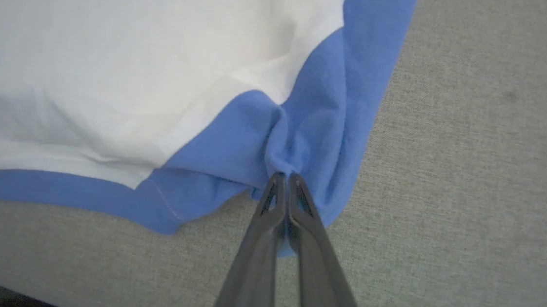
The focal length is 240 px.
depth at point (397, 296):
11.3 cm
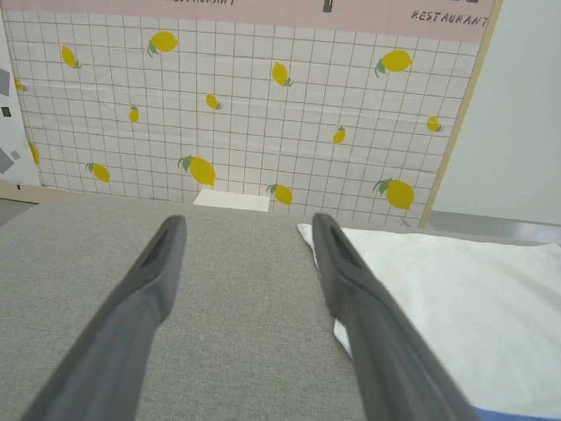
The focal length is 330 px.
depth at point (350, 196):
100.9 cm
